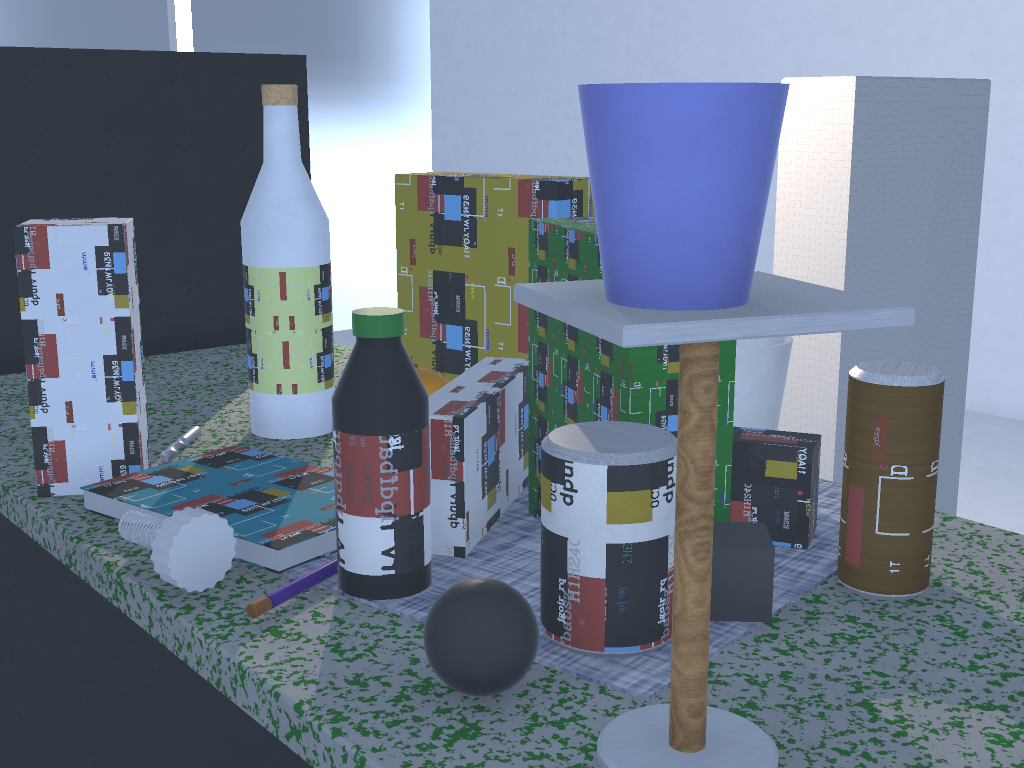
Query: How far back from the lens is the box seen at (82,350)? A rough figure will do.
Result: About 892 mm.
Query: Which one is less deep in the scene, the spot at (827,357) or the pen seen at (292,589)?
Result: The pen seen at (292,589).
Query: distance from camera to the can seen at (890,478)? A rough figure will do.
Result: About 696 mm.
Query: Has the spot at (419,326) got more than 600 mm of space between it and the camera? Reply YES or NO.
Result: YES.
